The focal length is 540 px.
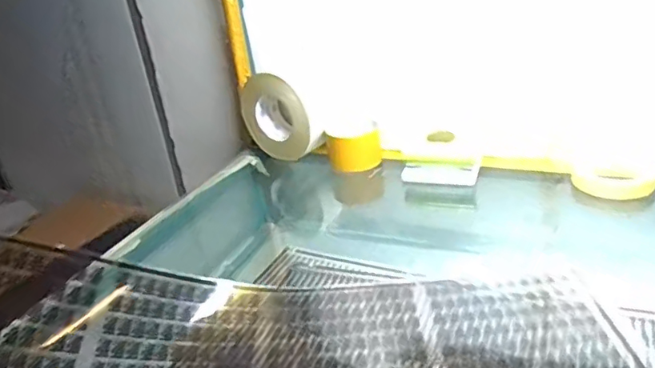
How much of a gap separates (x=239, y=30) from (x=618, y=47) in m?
0.575

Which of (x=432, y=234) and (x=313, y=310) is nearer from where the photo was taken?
(x=313, y=310)

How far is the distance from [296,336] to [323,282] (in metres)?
0.081

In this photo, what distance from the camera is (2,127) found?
1237 mm

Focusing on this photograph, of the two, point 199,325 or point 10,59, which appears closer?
point 199,325

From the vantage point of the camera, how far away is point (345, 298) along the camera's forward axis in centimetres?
54.2

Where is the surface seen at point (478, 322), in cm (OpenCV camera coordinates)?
(13.5, 12.4, 48.8)

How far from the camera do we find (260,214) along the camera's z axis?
1.020 metres

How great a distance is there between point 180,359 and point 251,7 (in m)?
0.578

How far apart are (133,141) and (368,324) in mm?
992

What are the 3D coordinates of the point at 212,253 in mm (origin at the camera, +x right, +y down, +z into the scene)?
(-197, 119, 931)

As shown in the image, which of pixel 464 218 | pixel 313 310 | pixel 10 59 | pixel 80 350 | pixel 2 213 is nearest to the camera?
pixel 80 350

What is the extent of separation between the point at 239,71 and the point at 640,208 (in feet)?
1.990

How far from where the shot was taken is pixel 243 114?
88.4cm

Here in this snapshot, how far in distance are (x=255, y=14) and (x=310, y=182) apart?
1.125 ft

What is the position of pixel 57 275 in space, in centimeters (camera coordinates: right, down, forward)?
(-24.0, 8.1, 48.3)

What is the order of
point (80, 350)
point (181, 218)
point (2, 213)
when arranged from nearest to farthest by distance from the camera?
point (80, 350), point (181, 218), point (2, 213)

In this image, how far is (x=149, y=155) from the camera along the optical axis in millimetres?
1324

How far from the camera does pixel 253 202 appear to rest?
99.0 cm

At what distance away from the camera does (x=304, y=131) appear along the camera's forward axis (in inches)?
32.14

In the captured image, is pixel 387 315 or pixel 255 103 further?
pixel 255 103

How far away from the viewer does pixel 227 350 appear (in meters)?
0.494

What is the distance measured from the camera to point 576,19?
0.810 meters
